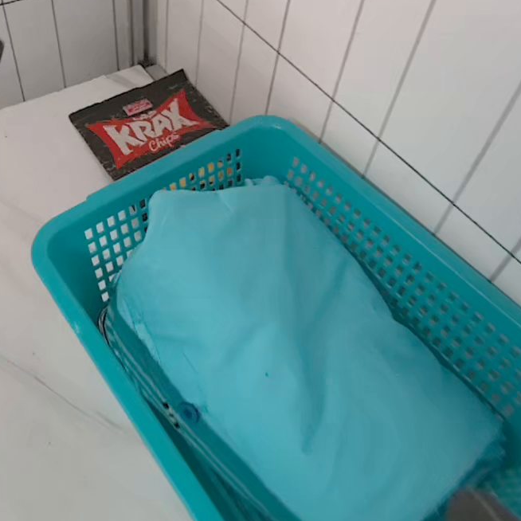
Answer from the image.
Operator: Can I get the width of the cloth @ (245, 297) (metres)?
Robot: around 0.156 metres
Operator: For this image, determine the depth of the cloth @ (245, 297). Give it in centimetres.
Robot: around 37.3 centimetres
